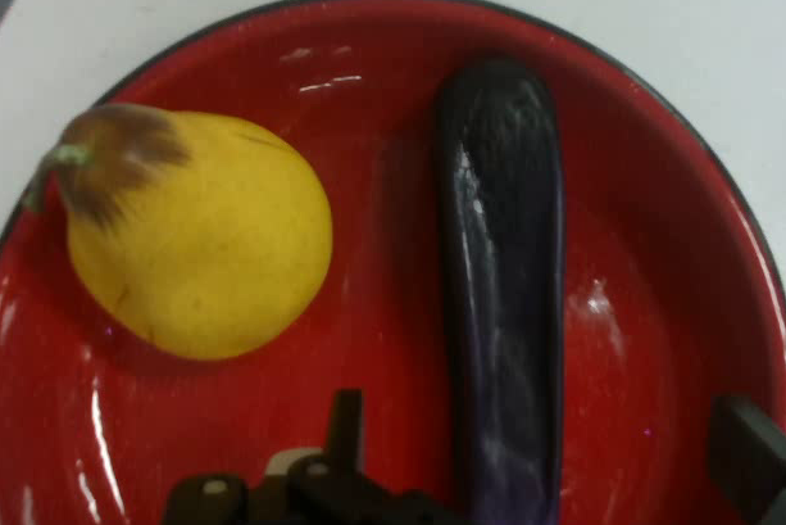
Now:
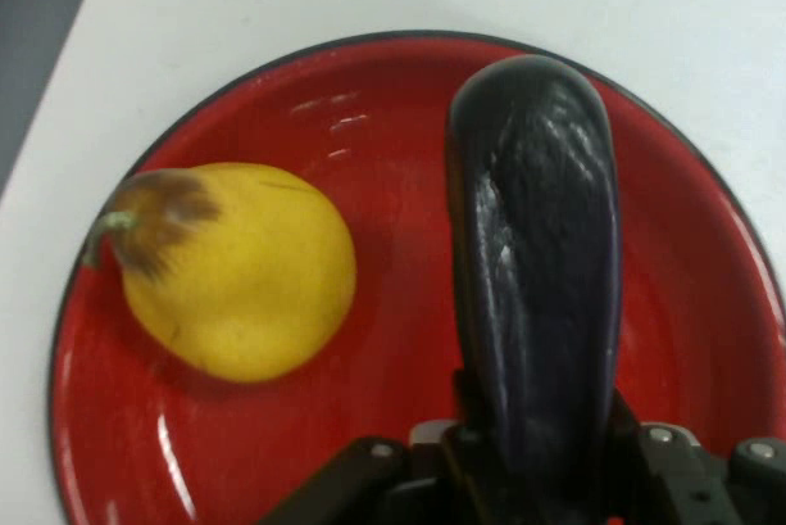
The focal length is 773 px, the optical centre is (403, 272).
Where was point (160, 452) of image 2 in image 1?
[91, 434]
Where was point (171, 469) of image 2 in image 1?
[101, 454]
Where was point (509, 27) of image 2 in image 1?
[515, 5]
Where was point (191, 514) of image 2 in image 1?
[119, 508]
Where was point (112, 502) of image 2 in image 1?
[28, 488]
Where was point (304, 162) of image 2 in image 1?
[282, 125]
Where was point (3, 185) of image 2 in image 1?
out of view
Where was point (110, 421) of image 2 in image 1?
[37, 394]
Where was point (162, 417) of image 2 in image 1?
[96, 395]
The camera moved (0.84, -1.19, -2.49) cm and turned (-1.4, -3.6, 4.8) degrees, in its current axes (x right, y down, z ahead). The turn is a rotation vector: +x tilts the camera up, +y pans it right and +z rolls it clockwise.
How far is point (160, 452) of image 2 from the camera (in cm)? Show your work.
In image 1: (91, 434)
Lens distortion: small
Corrected for the turn = (91, 434) rotated by (1.4, 3.6, -4.8) degrees = (161, 434)
Parallax in y = 434 - 452 = -18 px
Pixels from centre = 434 - 272 = 162 px
Depth = (focal length · move down - pixels from centre · move ahead) / parallax = (773 · (-1.19) - 162 · (-2.49)) / (-18) = (-919.87 - (-403.38)) / (-18) = -516.49 / (-18) = 28.7 cm
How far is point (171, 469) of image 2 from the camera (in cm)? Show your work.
In image 1: (101, 454)
Lens distortion: small
Corrected for the turn = (101, 454) rotated by (1.4, 3.6, -4.8) degrees = (172, 452)
Parallax in y = 452 - 469 = -17 px
Pixels from centre = 452 - 272 = 180 px
Depth = (focal length · move down - pixels from centre · move ahead) / parallax = (773 · (-1.19) - 180 · (-2.49)) / (-17) = (-919.87 - (-448.2)) / (-17) = -471.67 / (-17) = 27.7 cm
